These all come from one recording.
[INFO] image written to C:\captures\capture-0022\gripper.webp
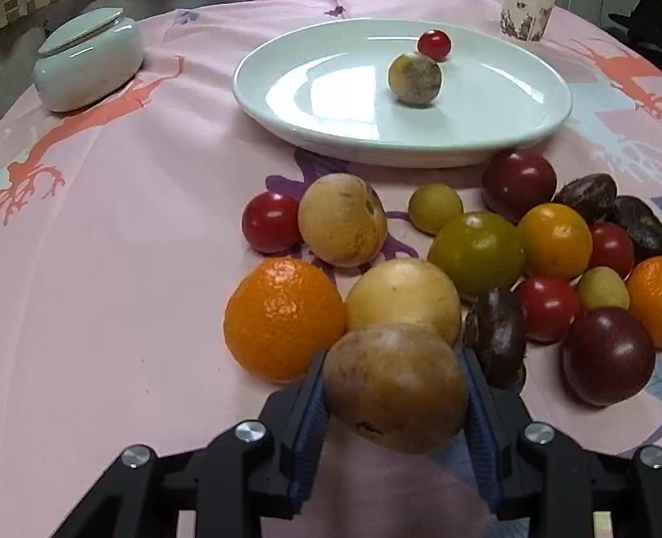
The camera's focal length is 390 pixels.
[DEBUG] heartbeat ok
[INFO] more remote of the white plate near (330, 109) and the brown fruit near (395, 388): white plate
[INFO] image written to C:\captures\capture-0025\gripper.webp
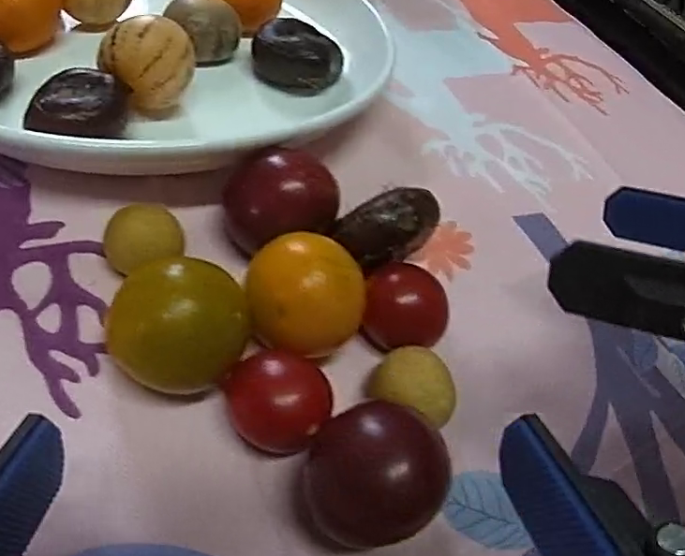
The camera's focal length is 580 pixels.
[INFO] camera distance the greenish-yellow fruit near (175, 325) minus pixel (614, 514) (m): 0.065
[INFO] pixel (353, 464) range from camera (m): 0.133
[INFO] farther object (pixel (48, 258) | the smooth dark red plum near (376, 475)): pixel (48, 258)
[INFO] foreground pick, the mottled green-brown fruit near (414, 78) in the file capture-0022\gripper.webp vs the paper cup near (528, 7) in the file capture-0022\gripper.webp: mottled green-brown fruit
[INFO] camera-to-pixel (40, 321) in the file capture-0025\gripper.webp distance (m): 0.162
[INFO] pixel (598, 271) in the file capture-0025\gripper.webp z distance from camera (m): 0.130
